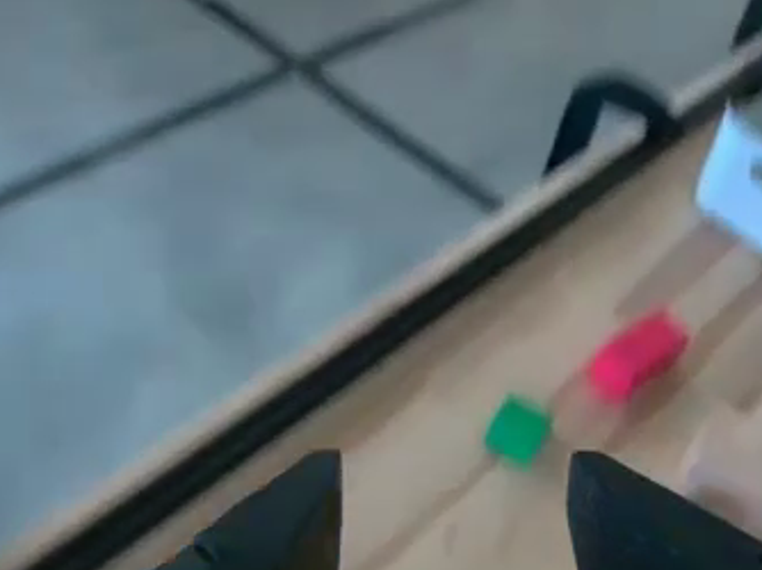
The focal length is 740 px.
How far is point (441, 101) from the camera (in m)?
2.205
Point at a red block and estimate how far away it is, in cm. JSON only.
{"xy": [639, 352], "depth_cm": 46.2}
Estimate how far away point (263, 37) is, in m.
2.325
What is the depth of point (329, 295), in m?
1.681
